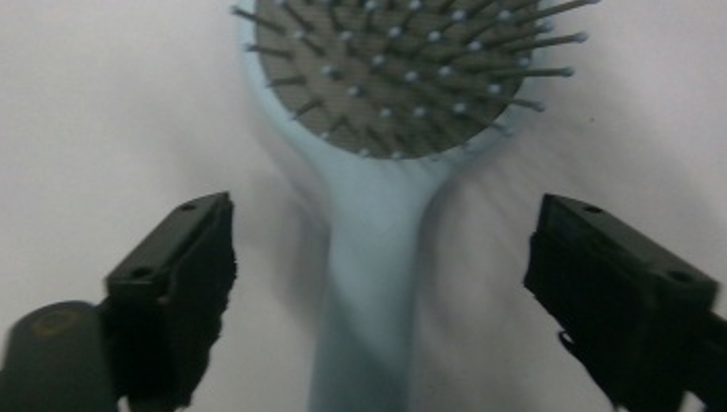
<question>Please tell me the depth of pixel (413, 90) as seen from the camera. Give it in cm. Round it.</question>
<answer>8 cm</answer>
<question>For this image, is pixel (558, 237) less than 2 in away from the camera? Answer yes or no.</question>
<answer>no</answer>
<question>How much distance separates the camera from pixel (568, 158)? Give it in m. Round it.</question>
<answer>0.12 m</answer>
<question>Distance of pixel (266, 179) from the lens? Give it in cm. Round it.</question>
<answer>12 cm</answer>
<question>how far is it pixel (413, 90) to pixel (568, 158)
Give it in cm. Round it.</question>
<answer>6 cm</answer>
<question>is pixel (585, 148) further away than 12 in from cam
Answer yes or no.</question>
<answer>no</answer>
